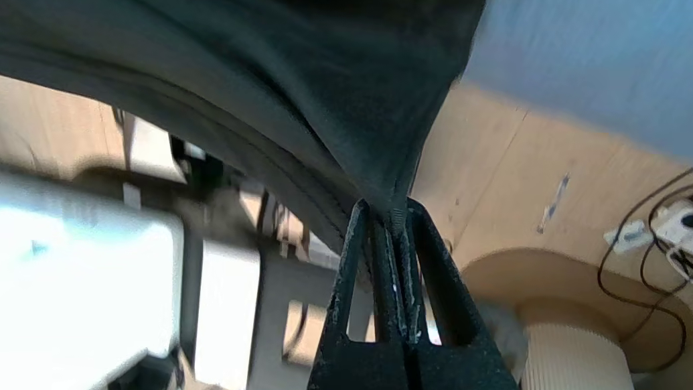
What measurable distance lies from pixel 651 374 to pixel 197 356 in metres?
1.175

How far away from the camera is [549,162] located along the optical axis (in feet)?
2.999

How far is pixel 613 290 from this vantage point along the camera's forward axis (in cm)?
102.4

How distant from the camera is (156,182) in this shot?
0.441 m

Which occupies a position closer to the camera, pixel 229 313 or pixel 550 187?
pixel 229 313

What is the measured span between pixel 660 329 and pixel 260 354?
41.50 inches

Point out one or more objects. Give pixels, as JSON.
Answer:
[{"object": "fabric", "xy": [298, 62]}]

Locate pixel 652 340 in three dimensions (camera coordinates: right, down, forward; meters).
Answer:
(0.758, 0.361, 1.048)

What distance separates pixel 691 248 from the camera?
90.0cm

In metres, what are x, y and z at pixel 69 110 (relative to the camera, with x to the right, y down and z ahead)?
(-0.780, -0.238, 1.232)

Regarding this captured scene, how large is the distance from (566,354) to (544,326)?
86 millimetres

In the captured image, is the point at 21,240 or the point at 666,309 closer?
the point at 21,240

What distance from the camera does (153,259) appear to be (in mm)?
393

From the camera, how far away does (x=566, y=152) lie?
89.3cm

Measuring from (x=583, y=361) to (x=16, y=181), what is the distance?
3.554 feet

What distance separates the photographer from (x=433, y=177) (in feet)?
3.321

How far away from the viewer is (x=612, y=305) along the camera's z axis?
1.044m
